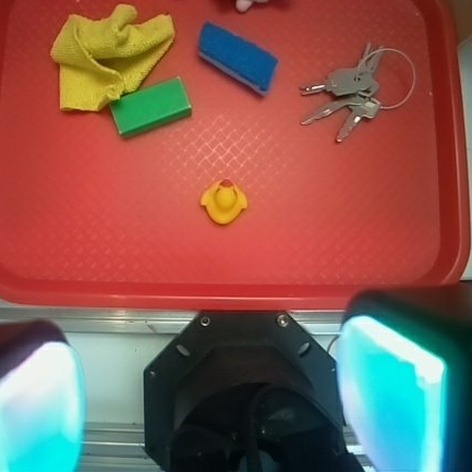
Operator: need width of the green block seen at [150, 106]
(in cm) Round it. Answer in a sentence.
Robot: Edge to edge, the green block seen at [150, 106] spans 3 centimeters.
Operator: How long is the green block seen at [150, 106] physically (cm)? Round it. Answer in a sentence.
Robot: In the real world, the longest dimension of the green block seen at [150, 106] is about 6 centimeters.
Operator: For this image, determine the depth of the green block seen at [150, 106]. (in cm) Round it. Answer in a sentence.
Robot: Along the camera's viewing axis, the green block seen at [150, 106] is 28 centimeters out.
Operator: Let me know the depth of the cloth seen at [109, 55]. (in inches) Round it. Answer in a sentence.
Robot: Looking through the camera, the cloth seen at [109, 55] is about 10 inches away.
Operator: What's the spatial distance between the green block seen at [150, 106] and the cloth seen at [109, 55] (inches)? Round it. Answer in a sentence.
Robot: The straight-line distance between the green block seen at [150, 106] and the cloth seen at [109, 55] is 2 inches.
